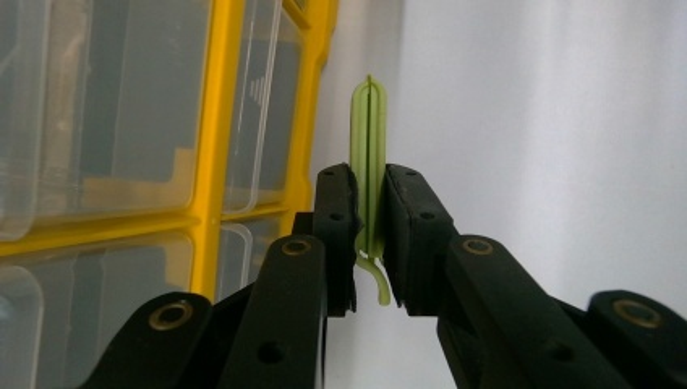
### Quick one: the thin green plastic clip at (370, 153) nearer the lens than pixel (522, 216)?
Yes.

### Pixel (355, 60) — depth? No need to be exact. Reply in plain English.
25 centimeters, roughly.

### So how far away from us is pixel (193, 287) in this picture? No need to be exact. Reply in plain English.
The depth is 15 centimeters.

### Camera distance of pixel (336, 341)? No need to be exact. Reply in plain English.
26 centimeters.

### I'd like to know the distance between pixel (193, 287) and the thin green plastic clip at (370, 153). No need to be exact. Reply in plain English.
Around 11 centimeters, point to point.

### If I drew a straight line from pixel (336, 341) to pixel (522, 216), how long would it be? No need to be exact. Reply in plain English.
They're about 16 centimeters apart.

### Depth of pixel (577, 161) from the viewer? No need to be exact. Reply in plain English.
Depth: 22 centimeters.

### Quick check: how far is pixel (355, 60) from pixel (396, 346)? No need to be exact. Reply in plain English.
It's about 21 centimeters.

